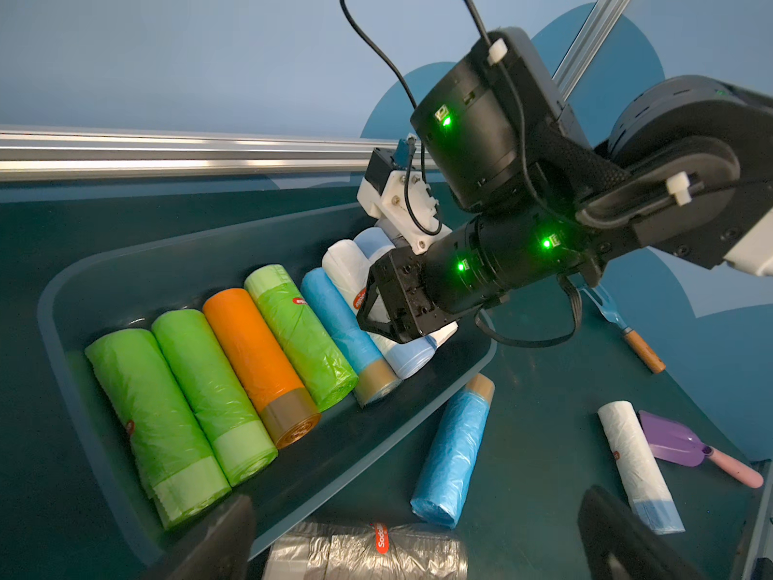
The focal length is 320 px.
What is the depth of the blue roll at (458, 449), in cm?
29.9
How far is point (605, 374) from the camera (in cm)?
51.7
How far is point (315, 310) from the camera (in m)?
0.342
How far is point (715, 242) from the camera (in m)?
0.147
